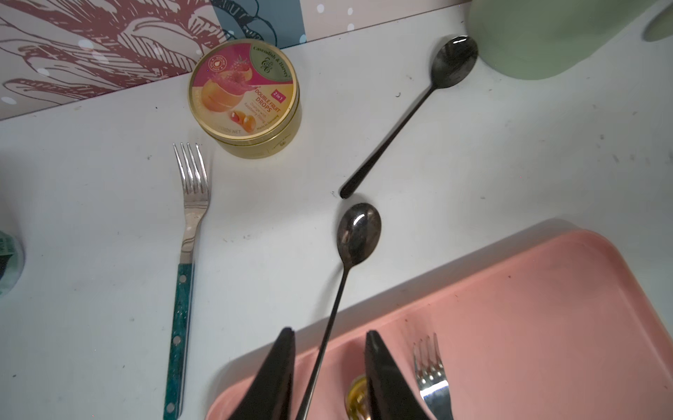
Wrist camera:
Which is nearer to us in this shot, point column 55, row 23 or point column 74, row 102?
A. point column 74, row 102
B. point column 55, row 23
Answer: B
How far off is point column 118, row 314 from whoever took this picture?
A. 5.9 cm
B. 3.2 cm
C. 11.0 cm
D. 20.6 cm
Answer: D
Taking 50 cm as the threshold, is point column 335, row 115 beyond it from the camera?
A. Yes
B. No
Answer: B
How far off is point column 118, row 314 from point column 55, row 23?
A. 36.3 cm
B. 23.8 cm
Answer: B
Report the depth value at point column 561, row 42.
A. 10.5 cm
B. 20.1 cm
Answer: B
